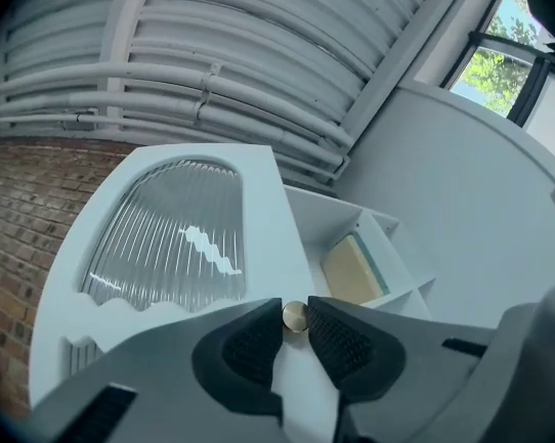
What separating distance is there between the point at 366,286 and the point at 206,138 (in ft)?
3.642

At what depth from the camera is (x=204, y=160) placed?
7.99 inches

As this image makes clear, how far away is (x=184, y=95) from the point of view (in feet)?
2.259

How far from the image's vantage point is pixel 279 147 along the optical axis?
1014 mm

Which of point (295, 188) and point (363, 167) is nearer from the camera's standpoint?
point (295, 188)

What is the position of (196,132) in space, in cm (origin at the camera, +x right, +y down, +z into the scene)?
(-50.6, -53.9, 82.8)

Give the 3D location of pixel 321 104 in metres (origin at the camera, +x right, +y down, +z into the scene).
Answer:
(0.353, -1.016, 1.117)

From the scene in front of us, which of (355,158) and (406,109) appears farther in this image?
(355,158)

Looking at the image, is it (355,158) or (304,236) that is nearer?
(304,236)

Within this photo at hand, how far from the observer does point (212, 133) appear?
0.866 m

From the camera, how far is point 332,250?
1.772 ft

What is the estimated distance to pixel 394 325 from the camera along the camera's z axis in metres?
0.046

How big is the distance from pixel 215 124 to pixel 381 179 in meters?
1.168

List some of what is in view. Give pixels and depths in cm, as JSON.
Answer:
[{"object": "small brass knob", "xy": [295, 316], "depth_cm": 10.4}]

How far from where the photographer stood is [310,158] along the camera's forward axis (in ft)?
3.632

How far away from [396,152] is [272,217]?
1184mm

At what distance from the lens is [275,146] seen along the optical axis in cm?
100.4

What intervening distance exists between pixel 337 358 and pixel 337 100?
161.8cm
